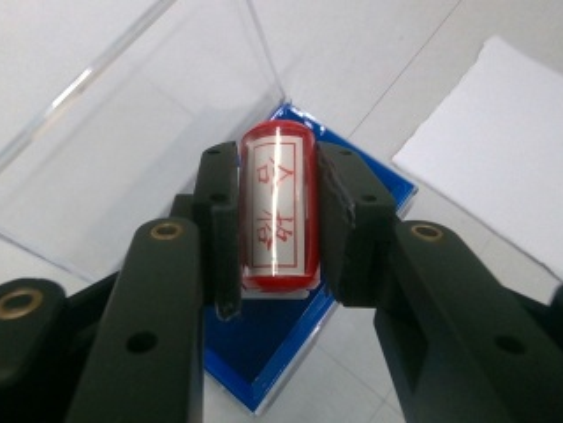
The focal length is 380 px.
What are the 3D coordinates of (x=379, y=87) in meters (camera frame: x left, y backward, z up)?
(-0.058, -0.233, 0.074)

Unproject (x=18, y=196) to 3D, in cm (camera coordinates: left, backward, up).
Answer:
(15.0, -20.5, 0.9)

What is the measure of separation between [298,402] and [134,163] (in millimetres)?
154

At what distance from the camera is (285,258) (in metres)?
0.101

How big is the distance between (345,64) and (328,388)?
0.602ft

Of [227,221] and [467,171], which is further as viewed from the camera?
[467,171]

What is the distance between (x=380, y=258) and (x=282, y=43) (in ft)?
0.635

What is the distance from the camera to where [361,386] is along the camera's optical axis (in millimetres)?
185

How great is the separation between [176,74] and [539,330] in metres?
0.226

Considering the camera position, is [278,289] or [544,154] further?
[544,154]

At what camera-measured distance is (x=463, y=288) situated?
0.217 ft

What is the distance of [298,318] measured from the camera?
0.179 metres

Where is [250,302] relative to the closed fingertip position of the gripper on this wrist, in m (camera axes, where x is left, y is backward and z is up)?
(0.010, -0.073, -0.047)

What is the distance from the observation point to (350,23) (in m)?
0.247

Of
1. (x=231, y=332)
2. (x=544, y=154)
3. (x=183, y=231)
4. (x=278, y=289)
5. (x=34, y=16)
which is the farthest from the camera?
(x=34, y=16)

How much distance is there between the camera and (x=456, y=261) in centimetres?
7.3

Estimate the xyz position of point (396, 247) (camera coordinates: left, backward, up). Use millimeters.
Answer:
(-23, -80, -7)

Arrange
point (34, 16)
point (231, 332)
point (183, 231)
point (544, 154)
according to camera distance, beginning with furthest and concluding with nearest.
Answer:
point (34, 16)
point (544, 154)
point (231, 332)
point (183, 231)

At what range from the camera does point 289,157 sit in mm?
105

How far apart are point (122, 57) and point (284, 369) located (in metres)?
0.207

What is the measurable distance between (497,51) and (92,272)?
26.9 centimetres

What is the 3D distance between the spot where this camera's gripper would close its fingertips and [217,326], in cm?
9.4

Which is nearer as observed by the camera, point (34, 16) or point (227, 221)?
point (227, 221)

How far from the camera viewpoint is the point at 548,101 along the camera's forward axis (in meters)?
0.233

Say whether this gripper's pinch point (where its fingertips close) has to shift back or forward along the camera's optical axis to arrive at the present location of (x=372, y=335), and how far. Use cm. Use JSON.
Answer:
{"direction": "forward", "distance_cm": 8.5}

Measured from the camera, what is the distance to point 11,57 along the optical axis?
0.234 metres

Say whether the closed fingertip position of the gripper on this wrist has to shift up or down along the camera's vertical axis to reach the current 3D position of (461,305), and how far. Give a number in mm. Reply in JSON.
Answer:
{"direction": "down", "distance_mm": 19}
